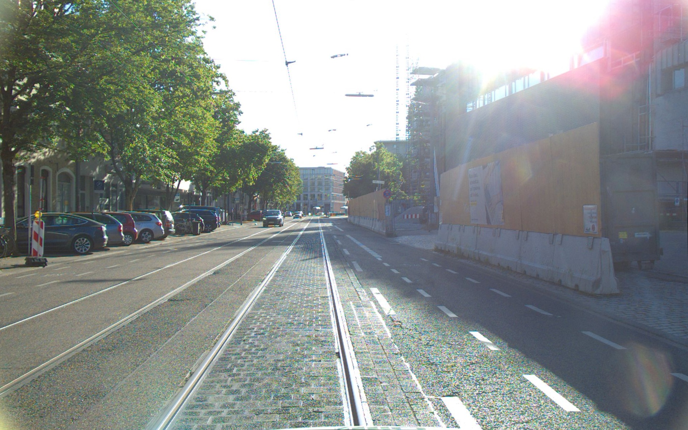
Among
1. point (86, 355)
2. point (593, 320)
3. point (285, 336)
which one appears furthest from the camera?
point (593, 320)

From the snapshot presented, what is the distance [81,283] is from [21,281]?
1846 mm

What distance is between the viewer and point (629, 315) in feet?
27.5

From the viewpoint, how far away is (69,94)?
20208 mm

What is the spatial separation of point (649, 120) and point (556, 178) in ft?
107

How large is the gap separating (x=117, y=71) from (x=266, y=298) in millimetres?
13629

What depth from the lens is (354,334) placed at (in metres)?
7.13

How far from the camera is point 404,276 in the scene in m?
13.1

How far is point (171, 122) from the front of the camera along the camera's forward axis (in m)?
33.3

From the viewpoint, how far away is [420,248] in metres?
23.8

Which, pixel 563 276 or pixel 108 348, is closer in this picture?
pixel 108 348

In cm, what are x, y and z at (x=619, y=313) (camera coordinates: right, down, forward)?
(401, 144, 862)

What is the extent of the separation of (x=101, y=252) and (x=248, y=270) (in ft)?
35.1

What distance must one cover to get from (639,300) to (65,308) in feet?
30.5

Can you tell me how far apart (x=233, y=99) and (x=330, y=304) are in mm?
44054

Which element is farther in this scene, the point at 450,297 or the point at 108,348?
the point at 450,297

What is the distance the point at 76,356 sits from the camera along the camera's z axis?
6150 mm

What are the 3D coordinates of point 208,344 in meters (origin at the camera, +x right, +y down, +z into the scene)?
(-1.64, 1.46, 6.70)

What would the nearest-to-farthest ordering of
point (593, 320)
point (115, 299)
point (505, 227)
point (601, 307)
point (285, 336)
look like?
point (285, 336)
point (593, 320)
point (601, 307)
point (115, 299)
point (505, 227)

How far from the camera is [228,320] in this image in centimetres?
807

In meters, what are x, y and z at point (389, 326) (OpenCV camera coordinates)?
(0.52, 1.45, 7.63)

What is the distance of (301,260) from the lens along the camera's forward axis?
57.3ft

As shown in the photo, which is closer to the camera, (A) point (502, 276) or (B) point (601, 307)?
(B) point (601, 307)
